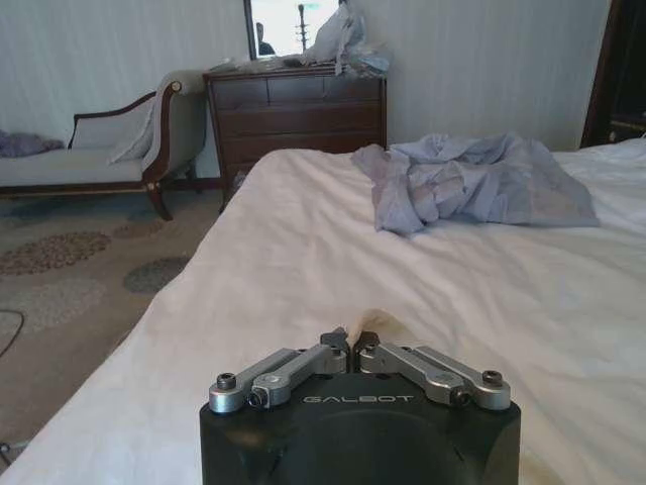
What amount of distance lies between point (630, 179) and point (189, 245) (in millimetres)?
1991

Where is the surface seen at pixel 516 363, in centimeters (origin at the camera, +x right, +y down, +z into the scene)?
(18.5, 11.2, 38.3)

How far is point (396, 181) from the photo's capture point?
73.9 cm

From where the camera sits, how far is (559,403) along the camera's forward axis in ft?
1.09

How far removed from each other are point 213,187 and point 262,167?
2277 mm

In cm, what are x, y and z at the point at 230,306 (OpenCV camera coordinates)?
(-11.3, 7.0, 47.5)

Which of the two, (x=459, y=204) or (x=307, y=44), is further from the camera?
(x=307, y=44)

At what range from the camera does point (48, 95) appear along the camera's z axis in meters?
3.03

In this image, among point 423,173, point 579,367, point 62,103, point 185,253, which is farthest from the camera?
point 62,103

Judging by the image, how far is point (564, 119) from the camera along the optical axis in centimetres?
302.2

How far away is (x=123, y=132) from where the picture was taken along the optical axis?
2.97 m

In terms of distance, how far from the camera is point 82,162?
2.59 meters

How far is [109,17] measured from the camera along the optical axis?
2806 millimetres

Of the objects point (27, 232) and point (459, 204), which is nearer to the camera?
point (459, 204)

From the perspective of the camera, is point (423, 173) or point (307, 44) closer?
point (423, 173)

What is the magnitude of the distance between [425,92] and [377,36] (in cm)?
53.3

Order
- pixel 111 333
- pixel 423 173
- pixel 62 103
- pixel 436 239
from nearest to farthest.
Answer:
pixel 436 239 < pixel 423 173 < pixel 111 333 < pixel 62 103

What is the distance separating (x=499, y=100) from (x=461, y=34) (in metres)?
0.56

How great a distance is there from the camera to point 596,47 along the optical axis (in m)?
2.81

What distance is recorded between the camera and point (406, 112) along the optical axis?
3038 millimetres

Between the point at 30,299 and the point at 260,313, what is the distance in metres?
1.83

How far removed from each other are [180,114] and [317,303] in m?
2.39

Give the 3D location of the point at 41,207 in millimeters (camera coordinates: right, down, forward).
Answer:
(-2178, -309, 3030)
